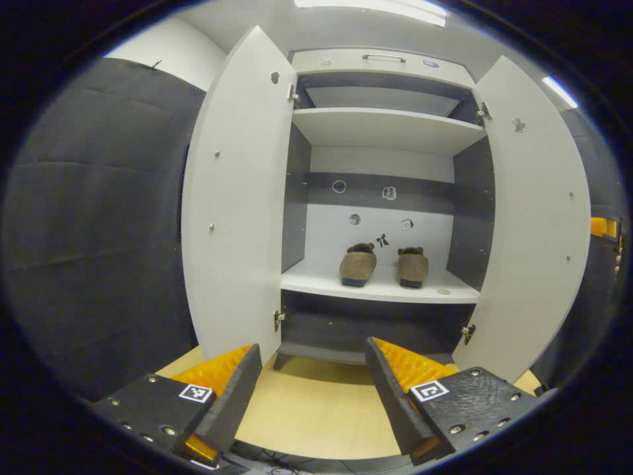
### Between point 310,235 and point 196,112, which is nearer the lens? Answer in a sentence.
Between point 196,112 and point 310,235, the one closer to the camera is point 310,235.

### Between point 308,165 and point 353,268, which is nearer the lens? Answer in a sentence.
Between point 353,268 and point 308,165, the one closer to the camera is point 353,268.

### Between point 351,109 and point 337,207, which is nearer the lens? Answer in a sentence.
Between point 337,207 and point 351,109, the one closer to the camera is point 351,109.

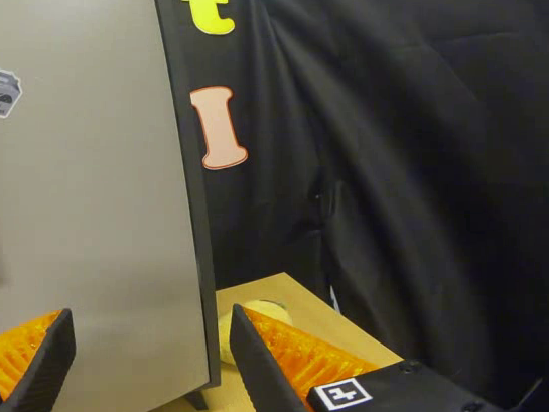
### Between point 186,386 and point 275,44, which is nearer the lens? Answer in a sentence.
Between point 275,44 and point 186,386, the one closer to the camera is point 186,386.

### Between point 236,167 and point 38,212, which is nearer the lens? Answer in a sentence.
Between point 38,212 and point 236,167, the one closer to the camera is point 38,212.

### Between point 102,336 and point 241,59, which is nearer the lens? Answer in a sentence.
Between point 241,59 and point 102,336, the one closer to the camera is point 102,336.

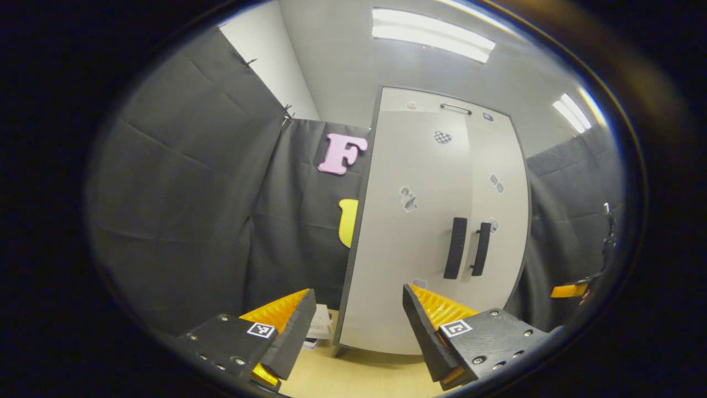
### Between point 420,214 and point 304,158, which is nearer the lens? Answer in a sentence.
Between point 304,158 and point 420,214, the one closer to the camera is point 420,214.

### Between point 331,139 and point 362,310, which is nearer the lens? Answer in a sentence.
Between point 362,310 and point 331,139, the one closer to the camera is point 362,310.

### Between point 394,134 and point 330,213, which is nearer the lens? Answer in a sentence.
Between point 330,213 and point 394,134, the one closer to the camera is point 394,134.

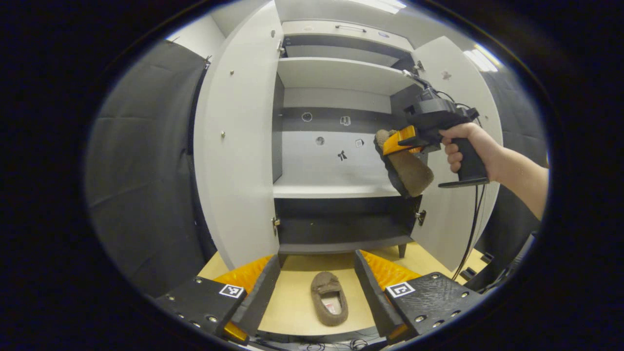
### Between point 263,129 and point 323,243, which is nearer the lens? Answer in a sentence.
Between point 323,243 and point 263,129, the one closer to the camera is point 263,129.

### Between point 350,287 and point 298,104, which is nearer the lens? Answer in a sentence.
Between point 298,104 and point 350,287, the one closer to the camera is point 350,287.

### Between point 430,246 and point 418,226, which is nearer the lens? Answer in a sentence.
Between point 418,226 and point 430,246, the one closer to the camera is point 430,246.

